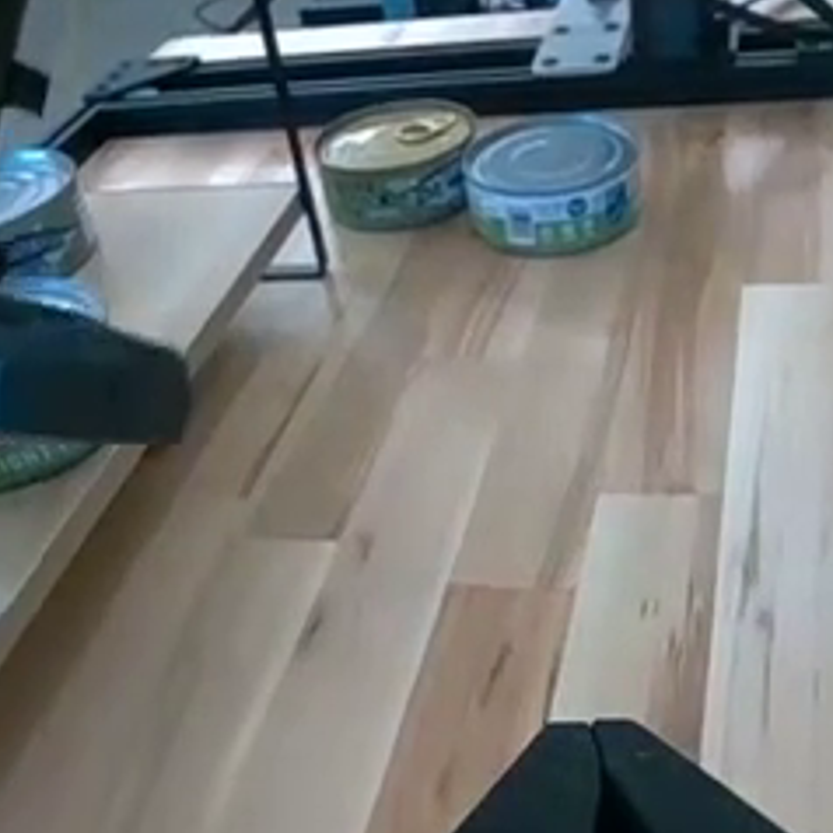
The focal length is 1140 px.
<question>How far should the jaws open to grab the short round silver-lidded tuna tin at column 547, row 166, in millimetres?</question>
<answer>Approx. 80 millimetres.</answer>
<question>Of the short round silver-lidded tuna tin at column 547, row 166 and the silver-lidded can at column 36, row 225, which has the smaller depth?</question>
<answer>The silver-lidded can.</answer>
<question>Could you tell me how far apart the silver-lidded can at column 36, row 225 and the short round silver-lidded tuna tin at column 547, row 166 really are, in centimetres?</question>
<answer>Approx. 22.9 centimetres.</answer>
